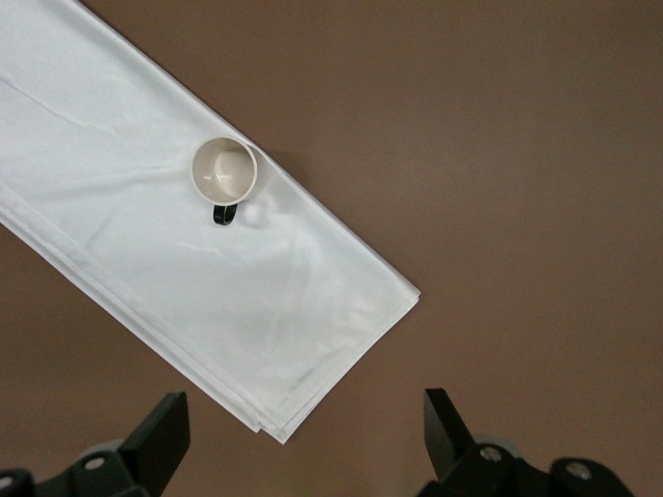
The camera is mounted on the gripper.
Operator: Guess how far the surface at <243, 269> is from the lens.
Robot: About 53.9cm.
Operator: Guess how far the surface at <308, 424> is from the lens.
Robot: About 57.0cm.
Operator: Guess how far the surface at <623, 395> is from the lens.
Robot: About 52.1cm.
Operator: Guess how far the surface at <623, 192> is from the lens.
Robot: About 47.7cm.
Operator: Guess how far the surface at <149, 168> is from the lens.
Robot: About 52.4cm.
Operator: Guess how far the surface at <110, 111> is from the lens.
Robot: About 52.4cm.
